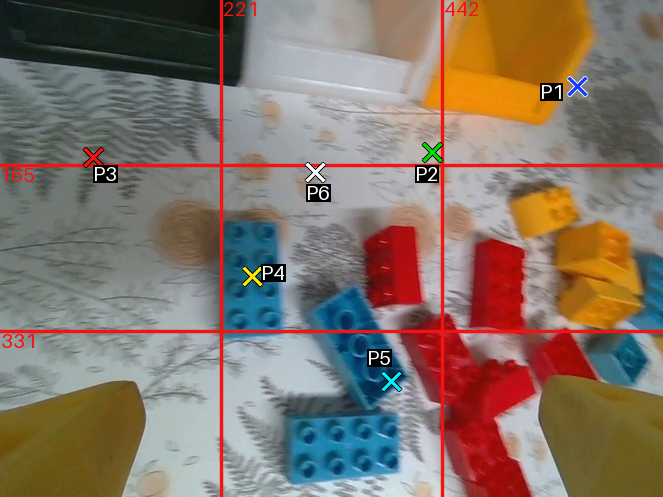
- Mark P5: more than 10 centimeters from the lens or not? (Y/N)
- Y
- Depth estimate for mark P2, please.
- approx. 30.9 centimeters
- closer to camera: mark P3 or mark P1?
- mark P3
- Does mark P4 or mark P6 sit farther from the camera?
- mark P6
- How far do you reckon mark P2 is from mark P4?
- approx. 17.5 centimeters
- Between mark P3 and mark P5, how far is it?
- approx. 20.9 centimeters
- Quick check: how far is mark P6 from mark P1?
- approx. 30.5 centimeters
